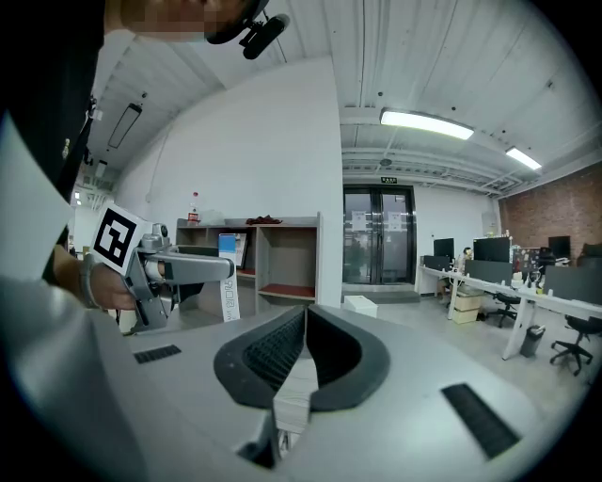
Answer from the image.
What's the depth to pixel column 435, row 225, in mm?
2744
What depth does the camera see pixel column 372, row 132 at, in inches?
68.7
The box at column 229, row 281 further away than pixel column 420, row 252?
Nope.
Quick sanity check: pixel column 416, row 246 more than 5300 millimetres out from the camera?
Nope.
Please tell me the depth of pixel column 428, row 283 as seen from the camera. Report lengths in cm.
263.3
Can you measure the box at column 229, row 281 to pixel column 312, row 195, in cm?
60.3
